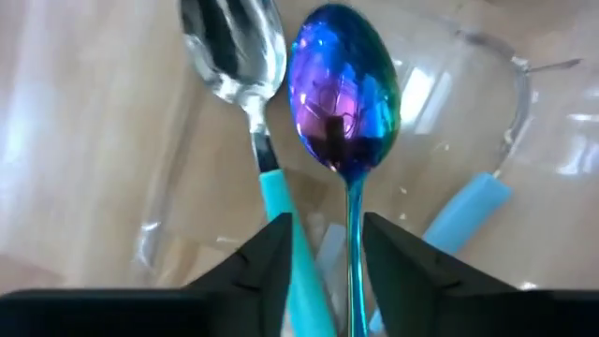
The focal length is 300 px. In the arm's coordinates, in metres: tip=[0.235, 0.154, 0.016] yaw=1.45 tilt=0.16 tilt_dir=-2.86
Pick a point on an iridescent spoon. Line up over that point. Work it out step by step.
Iridescent spoon: at (342, 104)
Spot straight below the gripper: (328, 198)
Offset right in the picture ≈ 0.004 m
Offset up in the picture ≈ 0.043 m
Picture right, in the arm's axes = (cos(yaw), sin(yaw)) = (cos(1.45), sin(1.45)) = (0.121, 0.993)
Picture up, in the arm's axes = (-sin(yaw), cos(yaw)) = (-0.993, 0.121)
Move = offset right · picture right + offset up · picture up = 0.004 · (0.121, 0.993) + 0.043 · (-0.993, 0.121) = (-0.042, 0.009) m
Target = tip + move = (0.235, 0.154) + (-0.042, 0.009) = (0.193, 0.163) m
Length of the move = √((-0.042)² + 0.009²) = 0.043 m
Lined up to begin with (within 0.02 m)? 0.043 ≥ 0.02, so no
